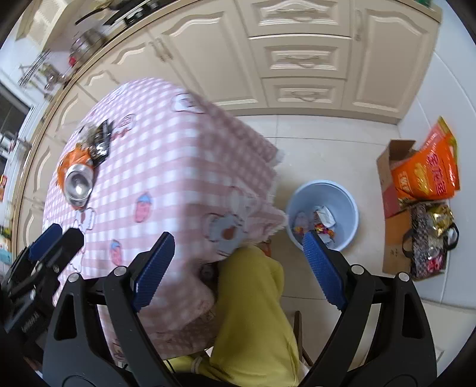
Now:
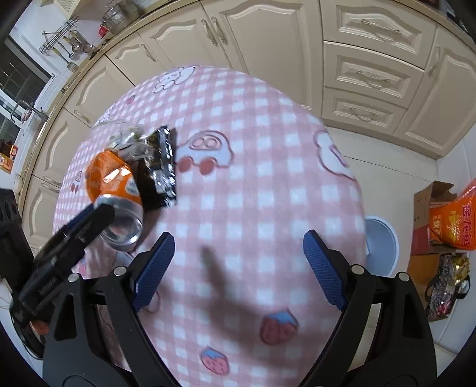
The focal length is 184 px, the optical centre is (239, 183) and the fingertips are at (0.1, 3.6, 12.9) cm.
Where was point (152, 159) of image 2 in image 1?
[99, 141]
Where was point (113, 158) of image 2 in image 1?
[77, 152]
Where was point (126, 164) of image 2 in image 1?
[85, 152]
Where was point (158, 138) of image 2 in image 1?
[102, 128]
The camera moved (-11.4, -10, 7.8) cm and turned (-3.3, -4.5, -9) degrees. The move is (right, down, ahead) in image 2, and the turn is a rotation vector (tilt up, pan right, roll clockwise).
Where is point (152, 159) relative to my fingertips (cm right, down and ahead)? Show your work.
Same point in image 1: (99, 141)
Lens distortion: too large to triangulate
Depth by eye ≈ 17.0 cm
Right of the camera ≈ -8.8 cm
Down from the camera ≈ -2.4 cm
From the fingertips = (right, down, depth) - fingertips = (-8.8, -2.4, 17.0) - (0.1, 3.6, 12.9) = (-8.9, -6.0, 4.1) cm
Between the fingers? no
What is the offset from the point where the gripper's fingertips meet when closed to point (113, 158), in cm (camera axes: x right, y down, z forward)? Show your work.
Same point in image 1: (77, 152)
Lens distortion: too large to triangulate
Depth by eye ≈ 14.9 cm
Right of the camera ≈ -12.3 cm
Down from the camera ≈ -2.5 cm
From the fingertips = (right, down, depth) - fingertips = (-12.3, -2.5, 14.9) - (0.1, 3.6, 12.9) = (-12.4, -6.1, 2.0) cm
Between the fingers? no
